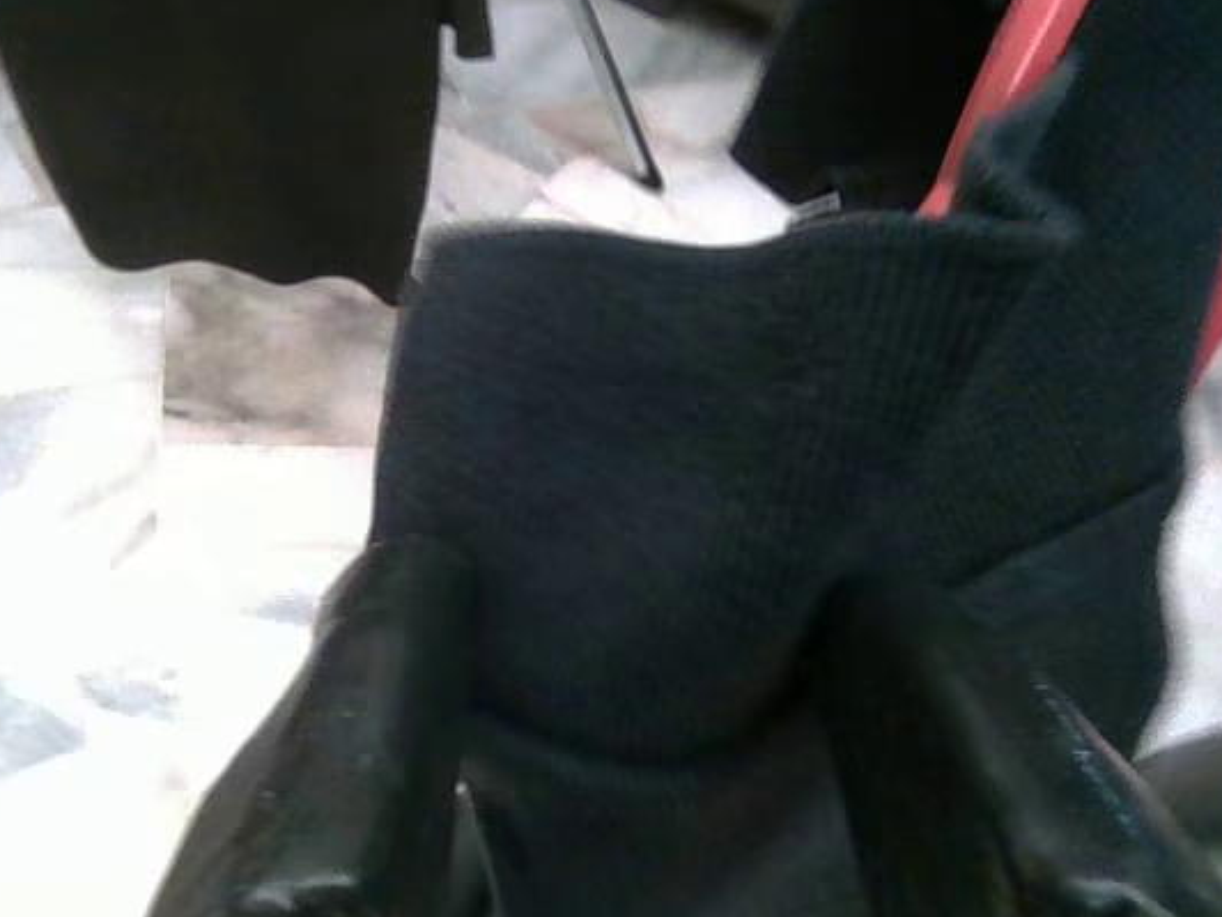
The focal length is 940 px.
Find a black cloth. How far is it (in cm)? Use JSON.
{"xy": [660, 437], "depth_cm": 8.7}
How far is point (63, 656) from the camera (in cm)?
82.0
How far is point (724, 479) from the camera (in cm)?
8.6
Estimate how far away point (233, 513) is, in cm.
91.7
